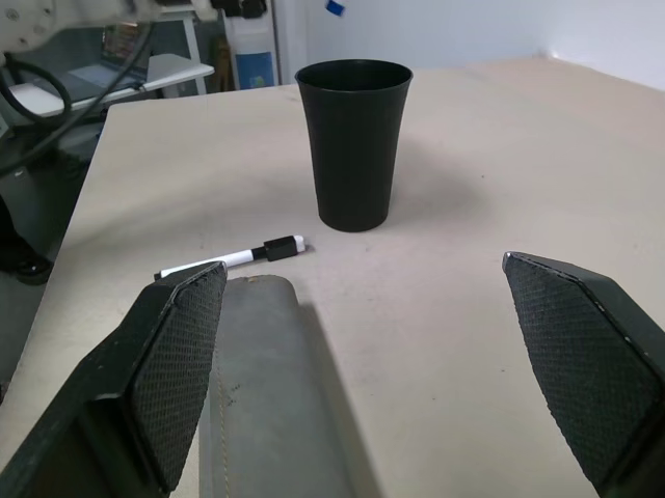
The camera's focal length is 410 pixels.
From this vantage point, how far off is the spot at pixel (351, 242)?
The depth is 32.5 cm.
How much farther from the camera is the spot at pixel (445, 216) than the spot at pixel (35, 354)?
Just about 10.0 cm.
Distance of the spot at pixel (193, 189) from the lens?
The depth is 40.0 cm.
